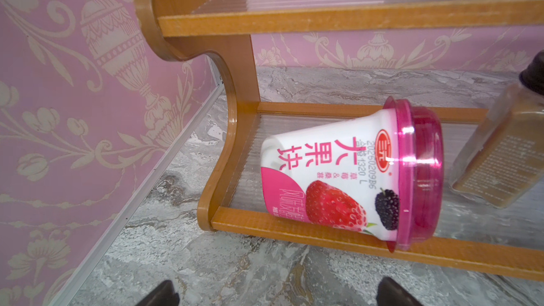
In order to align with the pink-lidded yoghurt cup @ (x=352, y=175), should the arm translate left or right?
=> right
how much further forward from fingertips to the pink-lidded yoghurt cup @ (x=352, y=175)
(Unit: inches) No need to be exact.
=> 2 inches
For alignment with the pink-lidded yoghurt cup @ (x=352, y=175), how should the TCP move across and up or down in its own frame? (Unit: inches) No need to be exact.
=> 2 inches to the right, then 1 inch up
